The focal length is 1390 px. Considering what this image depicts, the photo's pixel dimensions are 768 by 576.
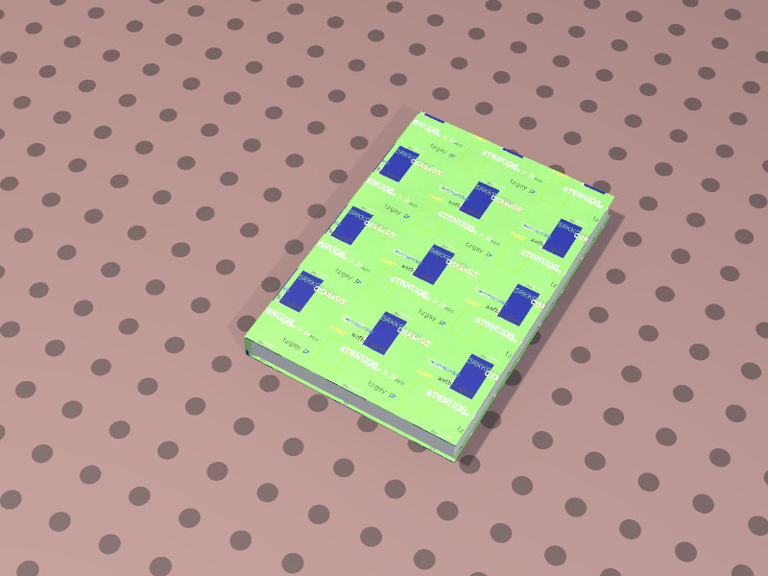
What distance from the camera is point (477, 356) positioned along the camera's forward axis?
0.77 metres

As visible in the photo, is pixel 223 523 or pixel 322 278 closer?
pixel 223 523

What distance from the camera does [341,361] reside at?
0.76m

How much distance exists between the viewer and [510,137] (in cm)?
88.2

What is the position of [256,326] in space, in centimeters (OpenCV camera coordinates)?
(-7.1, 2.2, 77.5)

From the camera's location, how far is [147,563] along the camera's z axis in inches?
28.11

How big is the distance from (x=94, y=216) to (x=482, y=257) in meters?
0.24

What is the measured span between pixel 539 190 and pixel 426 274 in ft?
0.30

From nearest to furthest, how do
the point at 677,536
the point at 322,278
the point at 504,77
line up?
1. the point at 677,536
2. the point at 322,278
3. the point at 504,77

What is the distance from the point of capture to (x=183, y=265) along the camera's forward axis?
2.700 feet

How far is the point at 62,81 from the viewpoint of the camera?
0.91 m

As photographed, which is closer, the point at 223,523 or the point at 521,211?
the point at 223,523

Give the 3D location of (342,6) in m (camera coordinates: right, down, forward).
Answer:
(-0.029, -0.192, 0.950)

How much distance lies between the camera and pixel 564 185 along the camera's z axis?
32.87 inches

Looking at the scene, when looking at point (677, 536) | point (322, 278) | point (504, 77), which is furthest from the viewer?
point (504, 77)

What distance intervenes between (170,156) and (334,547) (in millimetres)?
286

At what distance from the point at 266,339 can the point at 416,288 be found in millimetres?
90

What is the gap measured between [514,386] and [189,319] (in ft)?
0.62

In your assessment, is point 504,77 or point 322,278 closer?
point 322,278

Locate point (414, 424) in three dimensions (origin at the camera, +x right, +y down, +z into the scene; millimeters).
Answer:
(16, 73, 740)

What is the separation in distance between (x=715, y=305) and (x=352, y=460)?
233 mm

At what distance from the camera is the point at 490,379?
2.481ft

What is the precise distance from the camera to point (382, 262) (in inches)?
31.55
